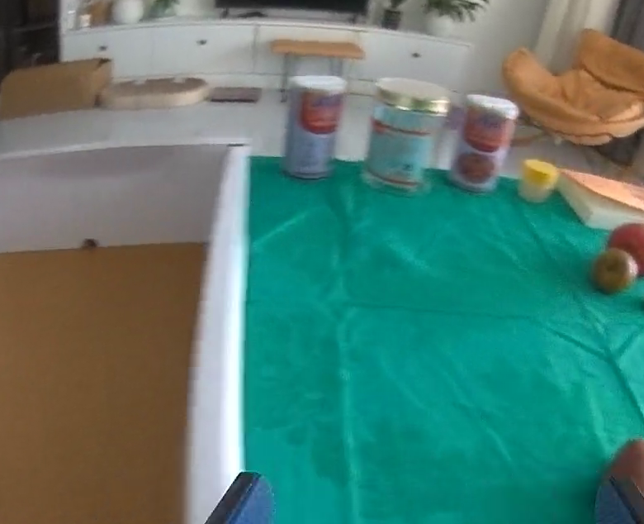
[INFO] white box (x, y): [228, 328]
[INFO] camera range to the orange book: 59.5 cm
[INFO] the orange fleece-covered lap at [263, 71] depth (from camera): not in frame
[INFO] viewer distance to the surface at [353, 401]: 32.7 cm
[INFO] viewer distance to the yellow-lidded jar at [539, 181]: 60.7 cm
